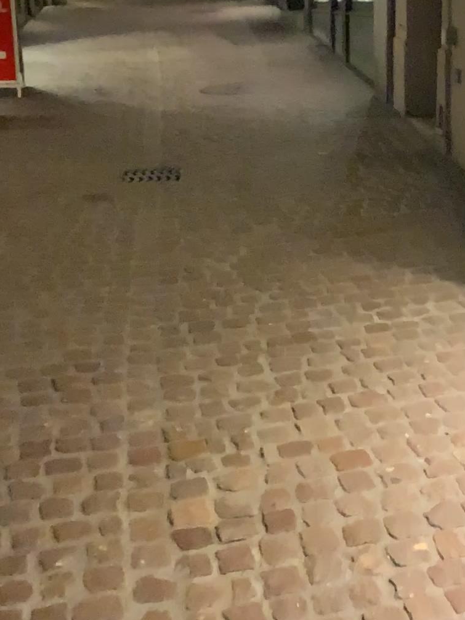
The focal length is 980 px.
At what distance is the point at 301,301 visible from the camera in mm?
3809

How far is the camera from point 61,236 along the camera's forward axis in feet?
15.6

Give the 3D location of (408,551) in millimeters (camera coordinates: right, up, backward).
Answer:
(405, -557, -2278)

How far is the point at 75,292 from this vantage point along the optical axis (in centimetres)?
404

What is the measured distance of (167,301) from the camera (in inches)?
154

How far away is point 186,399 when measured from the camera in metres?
3.10

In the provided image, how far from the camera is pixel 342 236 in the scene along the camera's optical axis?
4523 millimetres

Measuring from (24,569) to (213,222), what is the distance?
2.80 metres

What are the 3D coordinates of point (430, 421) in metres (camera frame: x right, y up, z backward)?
(0.57, -0.32, -2.83)

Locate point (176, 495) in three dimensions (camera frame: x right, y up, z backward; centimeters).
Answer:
(-15, -48, -258)

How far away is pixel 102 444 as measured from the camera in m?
2.84

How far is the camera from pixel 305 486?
8.46ft

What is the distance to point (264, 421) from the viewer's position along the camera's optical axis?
9.59 feet
